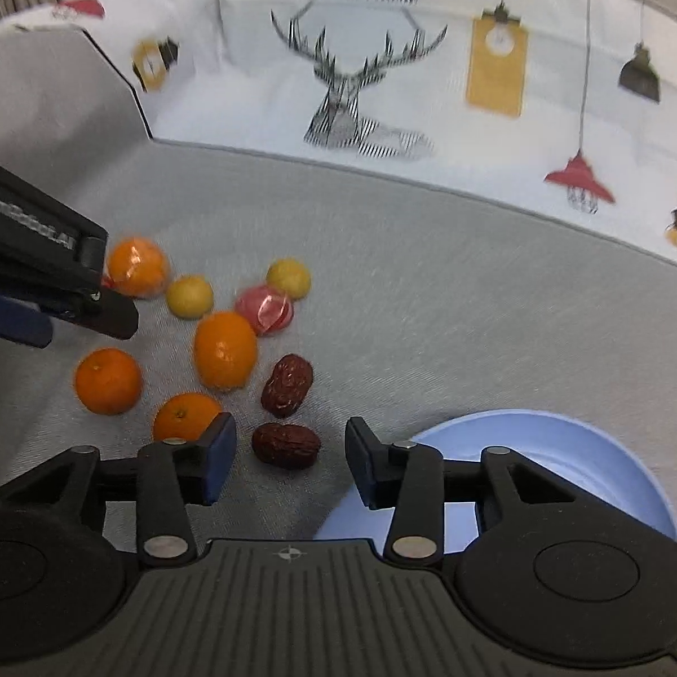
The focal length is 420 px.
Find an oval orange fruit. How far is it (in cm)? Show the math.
Location: (224, 353)
Opposite edges: (225, 311), (225, 389)
Apparent span = 389 − 311 = 78 px
Actual span ≈ 4.1 cm
Depth = focal length × actual span / apparent span = 420 × 4.1 / 78 = 22.1 cm
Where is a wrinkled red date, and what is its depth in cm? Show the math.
Location: (290, 381)
Opposite edges: (273, 414), (302, 357)
Apparent span = √((302 − 273)² + (414 − 357)²) = 64 px
Actual span ≈ 3.2 cm
Depth = focal length × actual span / apparent span = 420 × 3.2 / 64 = 21.0 cm
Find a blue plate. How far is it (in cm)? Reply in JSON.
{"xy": [571, 447], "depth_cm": 17.2}
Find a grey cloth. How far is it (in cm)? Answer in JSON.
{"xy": [446, 305], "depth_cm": 25.5}
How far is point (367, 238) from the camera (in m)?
0.30
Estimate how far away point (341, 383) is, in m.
0.23
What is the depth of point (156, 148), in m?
0.38
